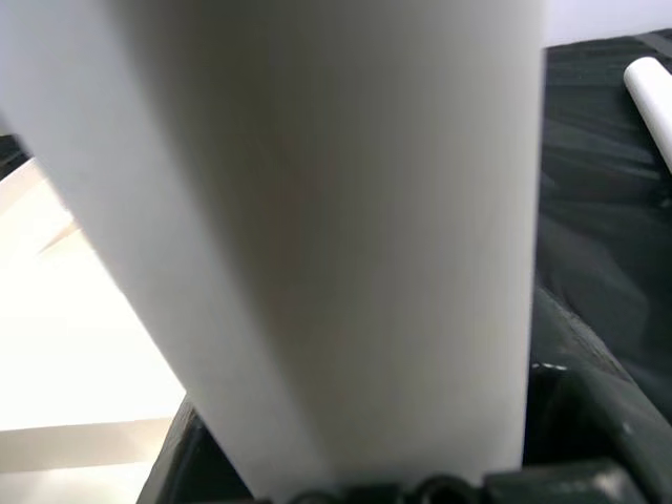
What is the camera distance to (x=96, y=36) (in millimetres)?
40

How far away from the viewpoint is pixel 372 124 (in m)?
0.043

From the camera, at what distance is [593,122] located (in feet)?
1.322

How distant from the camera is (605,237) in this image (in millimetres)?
269

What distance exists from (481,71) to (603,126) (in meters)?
0.435

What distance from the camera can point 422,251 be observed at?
50 mm

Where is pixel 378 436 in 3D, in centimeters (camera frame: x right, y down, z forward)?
(0.6, 2.8, 6.2)

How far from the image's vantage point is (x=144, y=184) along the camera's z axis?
4.6 centimetres

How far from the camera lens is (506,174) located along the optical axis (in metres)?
0.050

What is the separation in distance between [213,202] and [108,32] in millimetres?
18

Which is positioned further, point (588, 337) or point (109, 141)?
point (588, 337)

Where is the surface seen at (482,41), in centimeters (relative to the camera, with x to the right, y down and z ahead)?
(1.5, -2.1, 4.3)

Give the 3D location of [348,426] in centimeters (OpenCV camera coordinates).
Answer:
(0.2, 2.6, 6.1)

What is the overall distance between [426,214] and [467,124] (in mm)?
11

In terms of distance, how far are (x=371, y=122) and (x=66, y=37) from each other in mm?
30

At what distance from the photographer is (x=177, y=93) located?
0.042 metres

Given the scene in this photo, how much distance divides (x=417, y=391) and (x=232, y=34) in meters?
0.049

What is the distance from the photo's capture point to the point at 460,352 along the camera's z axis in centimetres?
5.7

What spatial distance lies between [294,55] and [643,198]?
344mm
